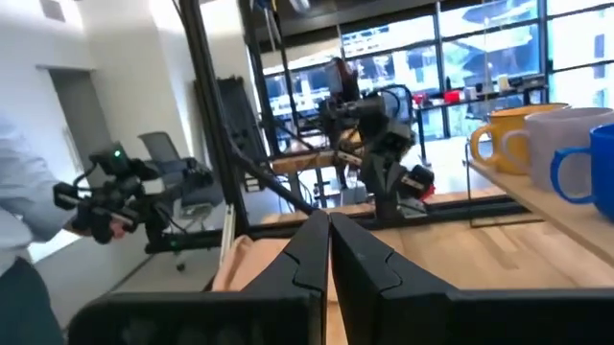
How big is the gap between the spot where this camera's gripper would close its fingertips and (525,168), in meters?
0.49

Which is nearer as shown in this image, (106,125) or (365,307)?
(365,307)

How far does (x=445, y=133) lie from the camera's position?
3.69m

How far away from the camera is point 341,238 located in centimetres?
8.8

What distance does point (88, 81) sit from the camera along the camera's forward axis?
2959 millimetres

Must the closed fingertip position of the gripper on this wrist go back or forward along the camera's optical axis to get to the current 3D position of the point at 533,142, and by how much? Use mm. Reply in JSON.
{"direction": "forward", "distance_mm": 299}

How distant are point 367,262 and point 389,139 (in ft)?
1.71

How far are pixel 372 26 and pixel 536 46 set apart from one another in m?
1.89

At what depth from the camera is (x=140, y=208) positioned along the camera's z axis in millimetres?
774

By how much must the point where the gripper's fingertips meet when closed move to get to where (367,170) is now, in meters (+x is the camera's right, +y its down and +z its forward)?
(0.099, -0.024, 0.451)

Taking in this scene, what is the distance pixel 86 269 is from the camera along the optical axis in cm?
230.1

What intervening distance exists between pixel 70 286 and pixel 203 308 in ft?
9.03

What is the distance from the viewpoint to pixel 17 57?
234.0cm

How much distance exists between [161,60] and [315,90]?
1.68m

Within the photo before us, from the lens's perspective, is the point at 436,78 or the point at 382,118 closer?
the point at 382,118

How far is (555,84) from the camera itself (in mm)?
3593

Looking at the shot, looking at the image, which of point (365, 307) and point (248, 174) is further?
point (248, 174)

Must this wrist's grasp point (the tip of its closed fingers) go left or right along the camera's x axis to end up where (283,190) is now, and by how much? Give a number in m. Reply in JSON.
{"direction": "left", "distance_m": 0.064}

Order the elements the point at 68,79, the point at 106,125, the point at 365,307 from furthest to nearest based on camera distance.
the point at 106,125 > the point at 68,79 > the point at 365,307

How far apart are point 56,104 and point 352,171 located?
301.4 cm

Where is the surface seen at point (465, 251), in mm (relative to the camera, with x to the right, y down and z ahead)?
(292, 143, 570)

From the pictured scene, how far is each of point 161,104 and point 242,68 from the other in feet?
3.25

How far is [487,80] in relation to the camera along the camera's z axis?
3.66 metres

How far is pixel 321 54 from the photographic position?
3767 millimetres

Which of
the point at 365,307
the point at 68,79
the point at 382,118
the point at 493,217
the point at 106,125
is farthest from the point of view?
the point at 106,125

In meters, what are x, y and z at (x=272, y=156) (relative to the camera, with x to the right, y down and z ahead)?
(-0.199, -0.099, 1.877)

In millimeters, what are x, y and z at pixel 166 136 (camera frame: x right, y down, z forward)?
(-1101, -289, 2458)
